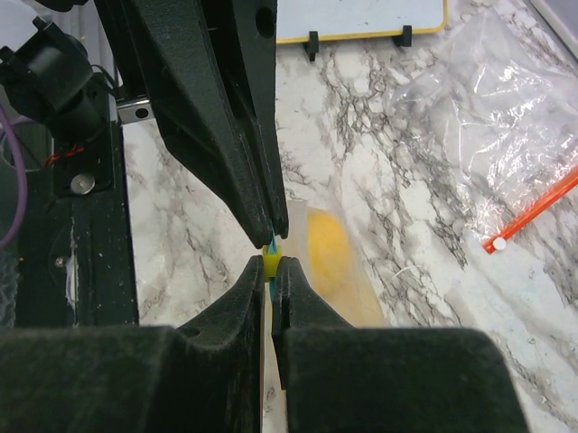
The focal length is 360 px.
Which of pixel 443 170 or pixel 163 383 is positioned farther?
pixel 443 170

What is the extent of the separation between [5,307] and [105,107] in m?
0.280

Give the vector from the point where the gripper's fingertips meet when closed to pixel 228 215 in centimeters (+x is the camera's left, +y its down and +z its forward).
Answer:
(7.0, -2.2, 29.0)

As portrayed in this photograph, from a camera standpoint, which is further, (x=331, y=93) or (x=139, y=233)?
(x=331, y=93)

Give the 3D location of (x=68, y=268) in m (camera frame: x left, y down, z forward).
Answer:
(0.255, 0.058, 0.403)

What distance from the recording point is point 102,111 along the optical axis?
48.9 cm

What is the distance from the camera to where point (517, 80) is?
54.7 cm

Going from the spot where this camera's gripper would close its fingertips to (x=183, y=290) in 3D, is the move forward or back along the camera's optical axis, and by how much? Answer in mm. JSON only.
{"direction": "forward", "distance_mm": 251}

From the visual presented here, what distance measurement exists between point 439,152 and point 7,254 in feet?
1.822

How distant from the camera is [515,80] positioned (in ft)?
1.795

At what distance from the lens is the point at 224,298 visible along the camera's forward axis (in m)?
0.096

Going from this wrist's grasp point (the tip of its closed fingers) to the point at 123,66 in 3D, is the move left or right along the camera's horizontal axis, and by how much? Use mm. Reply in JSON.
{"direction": "left", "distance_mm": 68}

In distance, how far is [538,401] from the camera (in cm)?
36.6

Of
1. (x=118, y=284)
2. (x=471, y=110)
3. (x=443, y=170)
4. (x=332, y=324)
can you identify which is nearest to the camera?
(x=332, y=324)

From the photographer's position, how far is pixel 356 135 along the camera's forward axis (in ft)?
1.623

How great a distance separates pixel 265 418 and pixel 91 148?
1.547ft

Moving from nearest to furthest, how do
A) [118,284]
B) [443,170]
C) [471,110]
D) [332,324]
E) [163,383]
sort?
1. [163,383]
2. [332,324]
3. [118,284]
4. [443,170]
5. [471,110]

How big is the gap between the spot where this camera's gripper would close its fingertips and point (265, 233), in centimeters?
1.6

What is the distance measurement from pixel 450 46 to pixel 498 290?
399 mm

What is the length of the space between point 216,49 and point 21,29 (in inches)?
12.63

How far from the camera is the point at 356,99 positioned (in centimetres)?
52.1

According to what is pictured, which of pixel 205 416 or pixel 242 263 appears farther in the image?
pixel 242 263

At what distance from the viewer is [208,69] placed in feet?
0.404

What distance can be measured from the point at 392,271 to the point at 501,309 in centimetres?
13.0

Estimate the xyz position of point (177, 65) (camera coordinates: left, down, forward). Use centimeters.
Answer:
(3.8, -5.1, 11.9)

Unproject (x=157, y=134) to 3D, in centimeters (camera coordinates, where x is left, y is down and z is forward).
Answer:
(18.2, -11.4, 48.5)

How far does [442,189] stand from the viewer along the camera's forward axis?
0.464m
